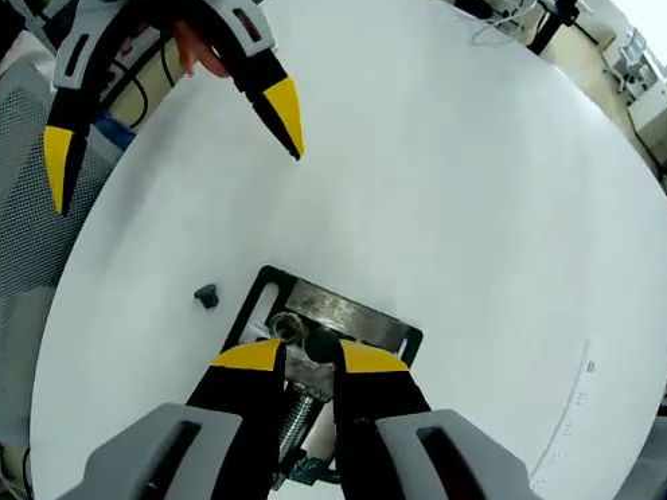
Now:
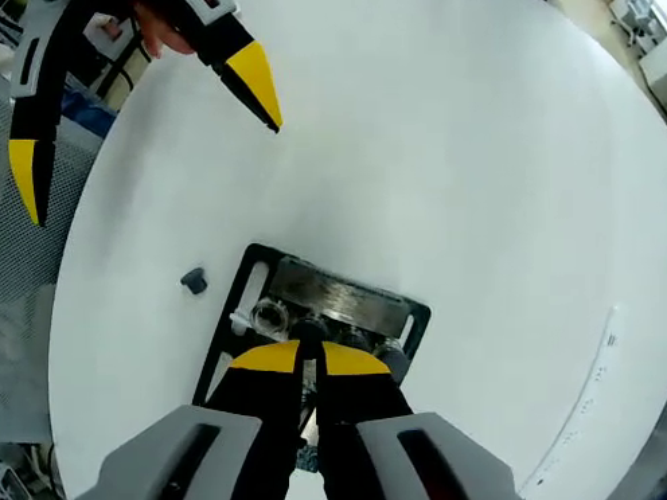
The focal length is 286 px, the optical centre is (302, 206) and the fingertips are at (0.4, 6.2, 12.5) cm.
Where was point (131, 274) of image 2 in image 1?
[140, 283]
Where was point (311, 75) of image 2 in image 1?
[326, 111]
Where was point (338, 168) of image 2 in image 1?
[346, 199]
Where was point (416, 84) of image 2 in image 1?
[418, 127]
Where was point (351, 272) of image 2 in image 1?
[355, 294]
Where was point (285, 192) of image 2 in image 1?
[298, 219]
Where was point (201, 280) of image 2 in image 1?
[214, 295]
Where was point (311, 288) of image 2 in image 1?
[322, 305]
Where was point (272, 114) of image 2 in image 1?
[297, 145]
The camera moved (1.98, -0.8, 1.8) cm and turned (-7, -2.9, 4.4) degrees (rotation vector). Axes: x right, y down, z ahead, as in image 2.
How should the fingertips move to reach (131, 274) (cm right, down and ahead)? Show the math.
In image 1: (140, 283)
Lens distortion: too large to triangulate
Depth: about 20.1 cm
Right of the camera: about -14.2 cm
Down from the camera: about 5.7 cm
From the fingertips = (right, down, depth) - fingertips = (-14.2, 5.7, 20.1) - (0.4, 6.2, 12.5) = (-14.6, -0.5, 7.6) cm
Between the fingers? no
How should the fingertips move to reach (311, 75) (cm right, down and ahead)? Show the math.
In image 1: (326, 111)
Lens distortion: small
Corrected for the turn = (326, 111) rotated by (7, 2.9, -4.4) degrees = (333, 68)
Shift in x = 333 - 311 = 22 px
Pixels from centre = 333 - 302 = 31 px
Depth = (focal length * move right - pixels from centre * move ahead) / shift = (286 * 1.98 - 31 * 1.8) / 22 = (566.28 - 55.8) / 22 = 510.48 / 22 = 23.2 cm
Right of the camera: about 0.7 cm
Down from the camera: about -11.5 cm
From the fingertips = (right, down, depth) - fingertips = (0.7, -11.5, 23.2) - (0.4, 6.2, 12.5) = (0.3, -17.7, 10.7) cm
Between the fingers? no
